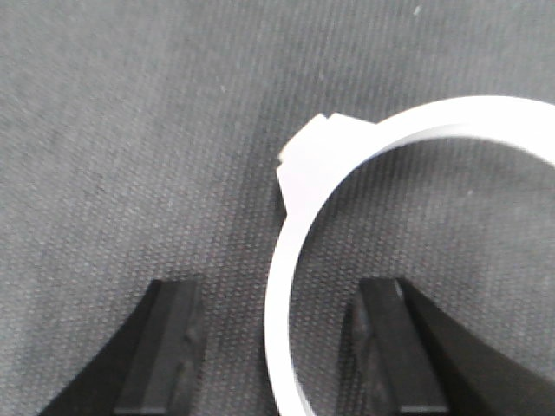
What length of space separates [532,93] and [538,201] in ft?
0.115

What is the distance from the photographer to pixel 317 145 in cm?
12.2

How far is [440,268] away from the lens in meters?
0.133

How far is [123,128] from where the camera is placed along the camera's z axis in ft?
0.458

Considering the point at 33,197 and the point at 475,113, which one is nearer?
the point at 475,113

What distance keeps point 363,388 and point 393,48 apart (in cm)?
10.7

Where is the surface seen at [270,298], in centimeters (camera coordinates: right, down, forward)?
(-0.1, 2.6, 10.6)

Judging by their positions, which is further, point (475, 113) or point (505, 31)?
point (505, 31)

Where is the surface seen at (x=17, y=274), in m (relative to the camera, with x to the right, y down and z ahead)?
(-0.080, 0.025, 0.134)

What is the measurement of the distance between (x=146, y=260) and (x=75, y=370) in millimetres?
38

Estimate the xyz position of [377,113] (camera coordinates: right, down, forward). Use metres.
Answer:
(0.033, -0.026, 0.139)

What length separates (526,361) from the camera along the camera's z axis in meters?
0.130

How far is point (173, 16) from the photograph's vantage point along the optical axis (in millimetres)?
144

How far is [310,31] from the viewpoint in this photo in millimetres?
143

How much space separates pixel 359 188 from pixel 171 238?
0.061 metres

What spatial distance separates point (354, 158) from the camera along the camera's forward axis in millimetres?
113

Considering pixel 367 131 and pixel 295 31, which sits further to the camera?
pixel 295 31

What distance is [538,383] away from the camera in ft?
0.241

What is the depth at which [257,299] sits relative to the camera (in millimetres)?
132

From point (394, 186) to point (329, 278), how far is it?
0.036m
